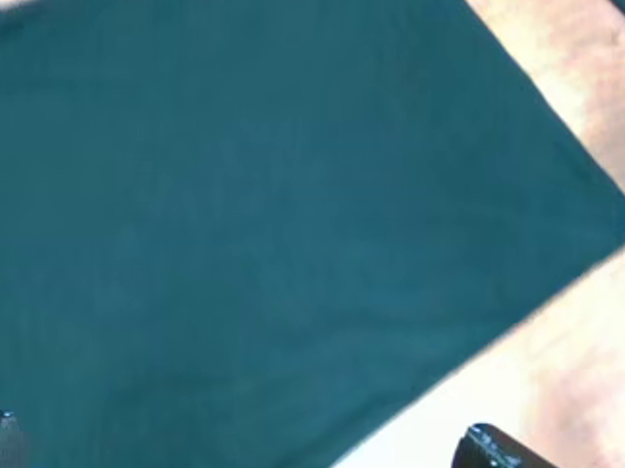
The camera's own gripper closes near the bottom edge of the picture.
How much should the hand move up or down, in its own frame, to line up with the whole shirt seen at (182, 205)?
142 mm down
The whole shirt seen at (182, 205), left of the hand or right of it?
left
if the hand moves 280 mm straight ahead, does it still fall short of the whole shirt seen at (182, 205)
yes
